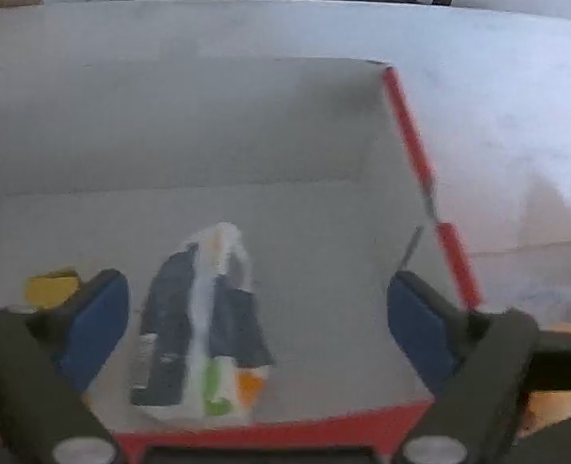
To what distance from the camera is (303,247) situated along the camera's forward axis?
15.62 inches

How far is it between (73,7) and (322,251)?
354 millimetres

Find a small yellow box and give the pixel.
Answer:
(50,287)

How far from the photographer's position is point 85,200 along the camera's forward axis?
15.72 inches

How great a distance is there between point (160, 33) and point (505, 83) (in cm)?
32.8

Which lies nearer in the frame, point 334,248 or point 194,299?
point 194,299

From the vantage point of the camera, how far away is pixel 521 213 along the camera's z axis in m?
0.43

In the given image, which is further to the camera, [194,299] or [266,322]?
[266,322]

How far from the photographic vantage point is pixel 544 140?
48.4cm

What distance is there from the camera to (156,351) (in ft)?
1.01

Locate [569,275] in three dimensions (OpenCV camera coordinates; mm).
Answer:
(208, 38, 404)

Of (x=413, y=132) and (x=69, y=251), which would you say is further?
(x=69, y=251)

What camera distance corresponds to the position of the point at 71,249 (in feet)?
1.24

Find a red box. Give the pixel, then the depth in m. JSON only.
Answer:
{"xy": [406, 116], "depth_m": 0.330}

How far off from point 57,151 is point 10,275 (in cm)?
8.8

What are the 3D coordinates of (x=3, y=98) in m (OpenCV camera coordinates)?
(-0.171, -0.077, 0.326)

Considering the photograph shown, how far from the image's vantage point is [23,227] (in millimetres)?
381

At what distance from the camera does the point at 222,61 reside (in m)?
0.34

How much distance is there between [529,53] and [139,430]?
1.653ft
